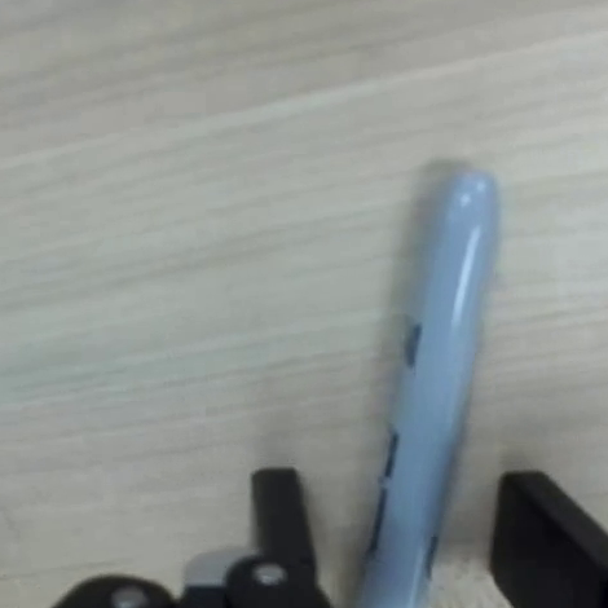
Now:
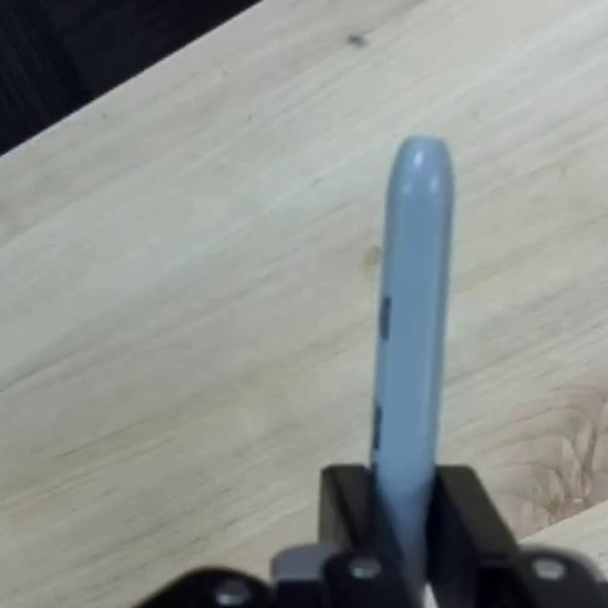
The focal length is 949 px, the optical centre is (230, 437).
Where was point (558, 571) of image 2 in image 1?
on the gripper
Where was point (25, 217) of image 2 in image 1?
out of view
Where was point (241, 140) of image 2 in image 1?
out of view
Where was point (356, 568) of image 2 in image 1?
on the gripper
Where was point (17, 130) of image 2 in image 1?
out of view
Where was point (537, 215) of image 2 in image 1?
out of view
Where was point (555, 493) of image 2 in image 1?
out of view
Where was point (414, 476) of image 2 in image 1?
moved
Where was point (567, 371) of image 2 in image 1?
out of view
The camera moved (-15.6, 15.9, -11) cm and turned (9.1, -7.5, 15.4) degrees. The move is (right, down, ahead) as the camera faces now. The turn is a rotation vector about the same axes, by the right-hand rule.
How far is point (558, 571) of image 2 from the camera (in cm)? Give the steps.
In image 1: it moves with the camera, so can't triangulate
Depth ~ 12.7 cm
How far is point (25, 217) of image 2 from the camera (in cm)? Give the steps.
In image 1: out of view, so can't triangulate
Depth ~ 31.4 cm
